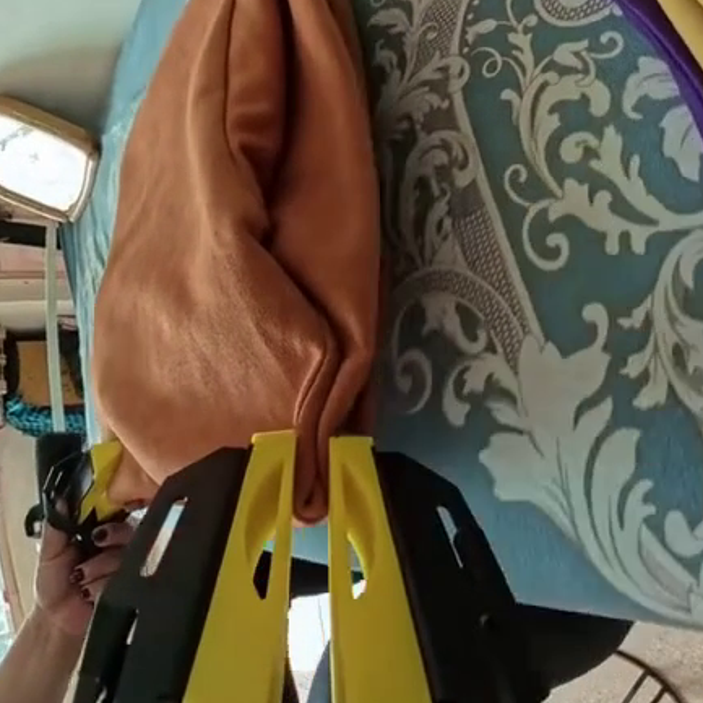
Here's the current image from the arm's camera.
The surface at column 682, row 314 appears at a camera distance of 14.6 cm.
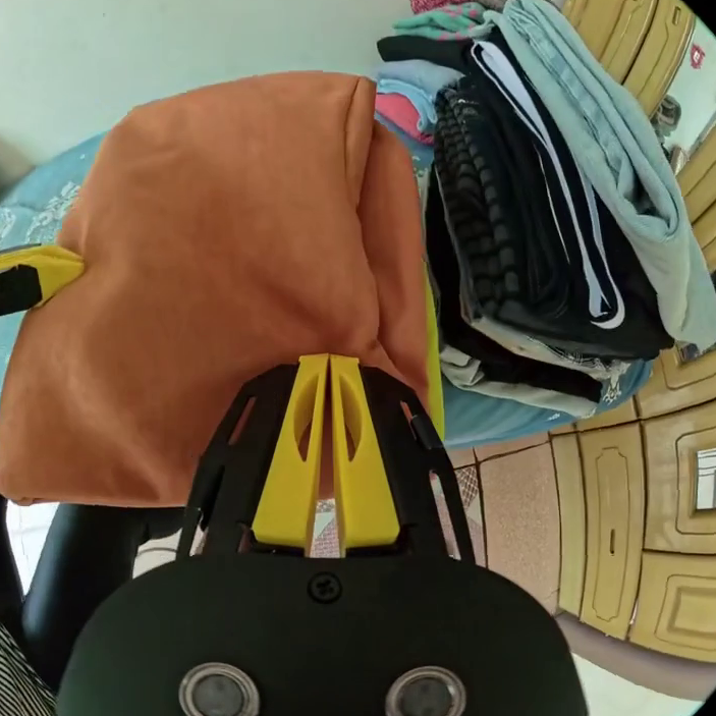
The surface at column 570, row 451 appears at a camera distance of 108.8 cm.
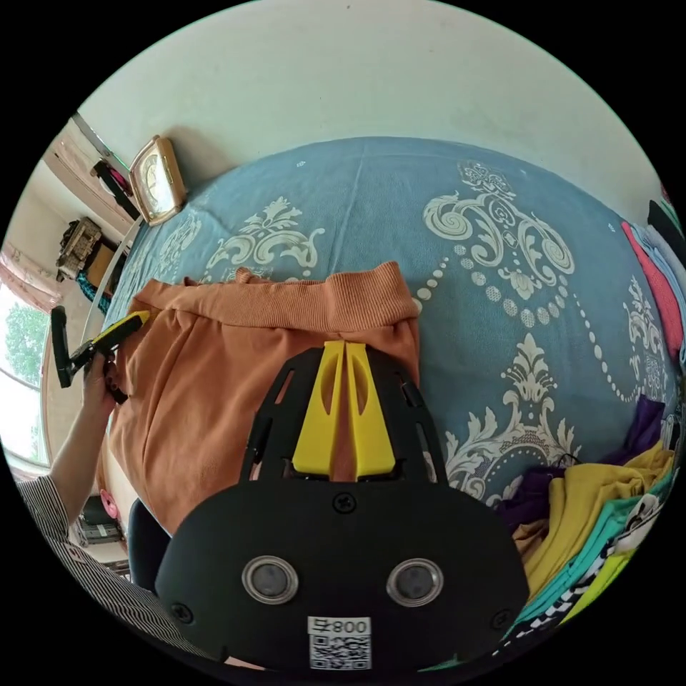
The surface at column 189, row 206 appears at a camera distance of 52.2 cm.
